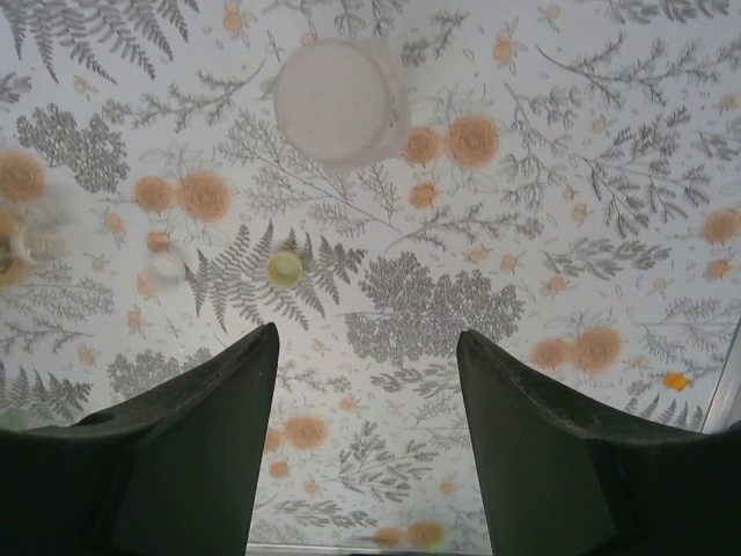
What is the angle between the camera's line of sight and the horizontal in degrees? Roughly 70 deg.
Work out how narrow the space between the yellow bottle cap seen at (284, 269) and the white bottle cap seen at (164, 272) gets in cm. Roughly 7 centimeters.
